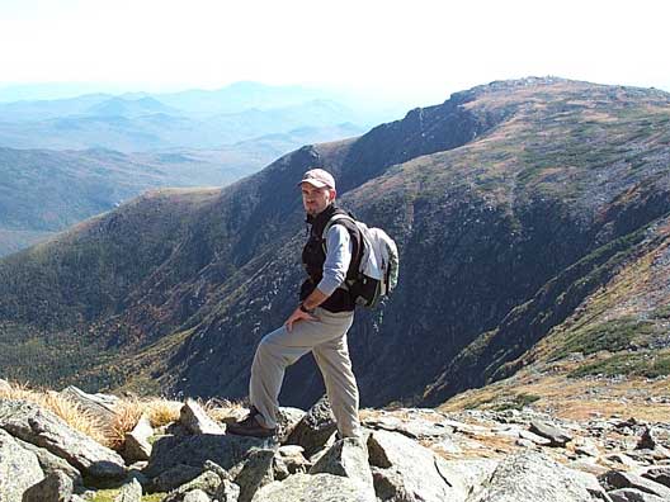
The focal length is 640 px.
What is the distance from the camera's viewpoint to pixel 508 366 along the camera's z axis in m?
44.0

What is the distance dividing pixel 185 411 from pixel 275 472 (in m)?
2.50

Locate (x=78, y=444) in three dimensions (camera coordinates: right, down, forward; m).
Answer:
(-3.48, 2.62, 8.69)

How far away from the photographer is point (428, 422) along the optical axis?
1447 centimetres

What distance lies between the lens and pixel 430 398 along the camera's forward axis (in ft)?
210

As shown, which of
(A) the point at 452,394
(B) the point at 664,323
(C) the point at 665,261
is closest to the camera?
(B) the point at 664,323

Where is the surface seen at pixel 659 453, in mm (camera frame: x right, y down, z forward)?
(6641, 4146, 13098)

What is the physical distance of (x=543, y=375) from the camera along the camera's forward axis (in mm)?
33425

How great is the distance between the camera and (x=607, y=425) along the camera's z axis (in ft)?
56.7

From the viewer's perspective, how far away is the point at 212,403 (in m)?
13.7

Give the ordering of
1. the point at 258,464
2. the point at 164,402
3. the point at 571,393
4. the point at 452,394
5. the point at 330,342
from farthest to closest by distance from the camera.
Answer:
the point at 452,394 → the point at 571,393 → the point at 164,402 → the point at 330,342 → the point at 258,464

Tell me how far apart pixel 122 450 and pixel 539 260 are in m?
74.1

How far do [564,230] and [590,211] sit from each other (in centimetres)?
403

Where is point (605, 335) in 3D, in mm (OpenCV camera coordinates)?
(15076, 4697, 35596)

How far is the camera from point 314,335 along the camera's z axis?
858 cm

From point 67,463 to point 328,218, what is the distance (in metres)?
4.61

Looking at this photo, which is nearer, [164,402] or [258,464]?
[258,464]

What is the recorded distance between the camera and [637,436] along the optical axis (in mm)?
15603

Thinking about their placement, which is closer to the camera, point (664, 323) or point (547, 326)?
point (664, 323)

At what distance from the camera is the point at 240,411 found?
12476 mm

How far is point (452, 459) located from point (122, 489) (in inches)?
226

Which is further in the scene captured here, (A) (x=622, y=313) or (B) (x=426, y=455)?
(A) (x=622, y=313)

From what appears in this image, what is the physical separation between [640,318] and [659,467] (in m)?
28.4
